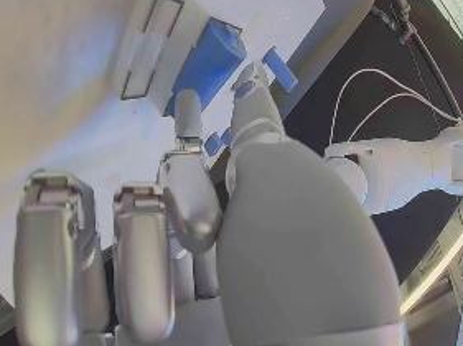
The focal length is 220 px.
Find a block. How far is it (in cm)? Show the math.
Position in the image: (211, 63)
Edge pixels: (186, 63), (223, 83)
Size in pixels = √((223 - 186)² + (83 - 63)²) = 42 px
Real size ≈ 2.5 cm
Depth = focal length · real size / size in pixels = 220 · 2.5 / 42 = 13.1 cm
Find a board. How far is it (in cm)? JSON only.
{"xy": [155, 46], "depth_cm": 10.8}
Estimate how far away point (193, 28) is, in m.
0.115
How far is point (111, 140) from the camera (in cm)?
15.2
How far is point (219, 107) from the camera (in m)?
0.249
